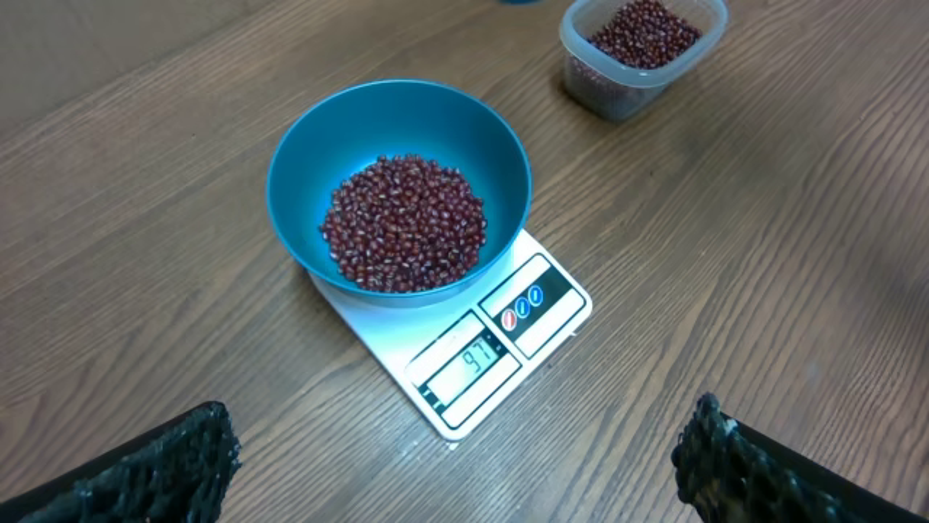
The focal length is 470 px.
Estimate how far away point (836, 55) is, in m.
0.536
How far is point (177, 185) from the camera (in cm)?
40.8
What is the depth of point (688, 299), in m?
0.387
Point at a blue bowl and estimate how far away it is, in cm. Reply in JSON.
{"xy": [388, 116], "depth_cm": 35.5}
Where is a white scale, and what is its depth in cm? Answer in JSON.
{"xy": [459, 347], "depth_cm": 33.8}
